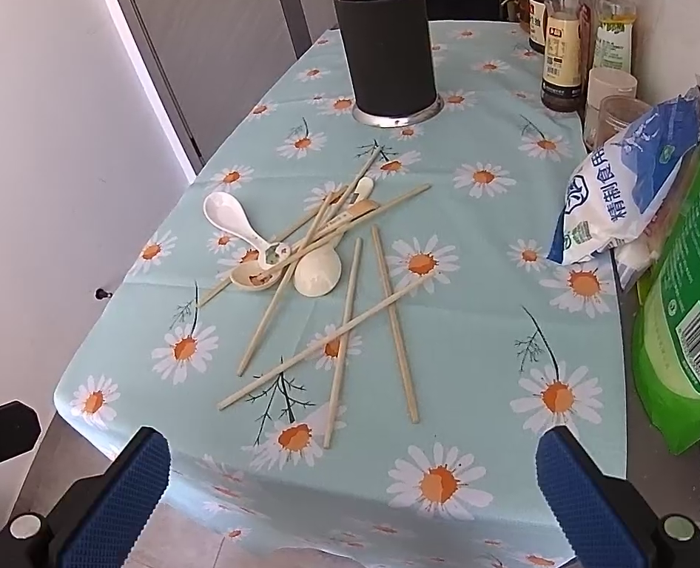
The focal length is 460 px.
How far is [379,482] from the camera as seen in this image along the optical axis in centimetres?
26.0

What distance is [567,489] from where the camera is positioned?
0.088 m

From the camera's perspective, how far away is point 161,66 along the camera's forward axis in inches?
62.72

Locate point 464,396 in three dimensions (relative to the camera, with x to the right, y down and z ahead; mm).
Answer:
(76, 74, 288)

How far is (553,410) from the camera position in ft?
0.876

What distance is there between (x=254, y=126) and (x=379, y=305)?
1.283 feet

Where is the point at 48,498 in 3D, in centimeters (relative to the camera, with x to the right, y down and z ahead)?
(-106.3, 73.8, 120.3)

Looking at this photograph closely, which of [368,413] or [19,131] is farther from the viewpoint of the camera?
[19,131]

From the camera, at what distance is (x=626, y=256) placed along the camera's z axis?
312 mm

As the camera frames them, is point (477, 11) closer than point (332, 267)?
No

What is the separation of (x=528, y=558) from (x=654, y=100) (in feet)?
1.443

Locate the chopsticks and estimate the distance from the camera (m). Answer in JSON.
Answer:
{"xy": [348, 328], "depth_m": 0.338}

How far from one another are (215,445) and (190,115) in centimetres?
179.7

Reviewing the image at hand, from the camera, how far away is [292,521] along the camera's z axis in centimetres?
33.9

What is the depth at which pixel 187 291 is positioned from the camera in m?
0.408

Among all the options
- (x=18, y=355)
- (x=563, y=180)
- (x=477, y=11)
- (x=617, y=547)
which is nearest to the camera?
(x=617, y=547)

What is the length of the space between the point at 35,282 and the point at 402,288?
1500 mm

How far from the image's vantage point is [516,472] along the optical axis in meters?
0.245
